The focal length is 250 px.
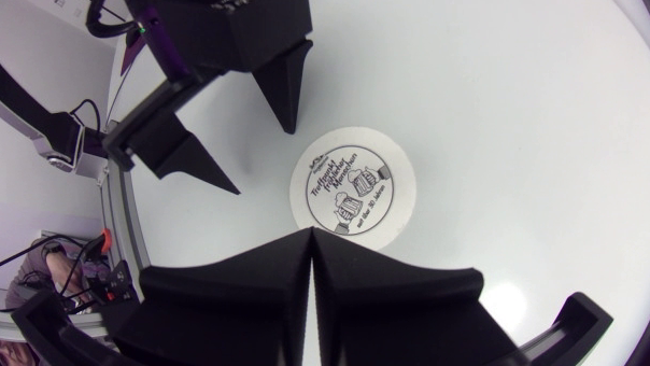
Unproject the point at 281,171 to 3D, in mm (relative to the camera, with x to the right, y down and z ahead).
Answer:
(-39, -10, 215)

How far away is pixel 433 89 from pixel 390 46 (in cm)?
6.0

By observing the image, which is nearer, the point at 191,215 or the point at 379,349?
the point at 379,349

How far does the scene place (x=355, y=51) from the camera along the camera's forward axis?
208 millimetres

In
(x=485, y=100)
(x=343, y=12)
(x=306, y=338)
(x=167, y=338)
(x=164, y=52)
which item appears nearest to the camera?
(x=167, y=338)

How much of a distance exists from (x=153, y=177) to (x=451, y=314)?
0.368 meters

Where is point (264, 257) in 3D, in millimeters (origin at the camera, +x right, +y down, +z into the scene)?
(-20, 25, 78)

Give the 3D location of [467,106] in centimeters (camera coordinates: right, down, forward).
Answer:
(11.6, -6.0, 16.7)

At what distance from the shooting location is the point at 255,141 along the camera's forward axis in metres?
0.230

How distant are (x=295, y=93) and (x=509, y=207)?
7.47 inches

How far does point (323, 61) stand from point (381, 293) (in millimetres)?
221

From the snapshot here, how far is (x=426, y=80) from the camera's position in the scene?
7.15 inches

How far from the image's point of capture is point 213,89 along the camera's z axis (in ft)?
0.878

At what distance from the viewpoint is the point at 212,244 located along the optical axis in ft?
0.757

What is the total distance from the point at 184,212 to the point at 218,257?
75mm

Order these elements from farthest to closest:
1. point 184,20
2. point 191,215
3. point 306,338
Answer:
point 191,215, point 306,338, point 184,20

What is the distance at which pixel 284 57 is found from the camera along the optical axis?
153 mm

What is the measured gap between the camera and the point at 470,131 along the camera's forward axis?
6.47 inches

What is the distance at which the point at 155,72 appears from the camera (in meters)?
0.350

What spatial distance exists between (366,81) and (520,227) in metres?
0.178

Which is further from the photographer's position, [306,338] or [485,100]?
[306,338]

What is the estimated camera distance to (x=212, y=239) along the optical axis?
232 millimetres

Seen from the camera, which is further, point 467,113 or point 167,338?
point 467,113
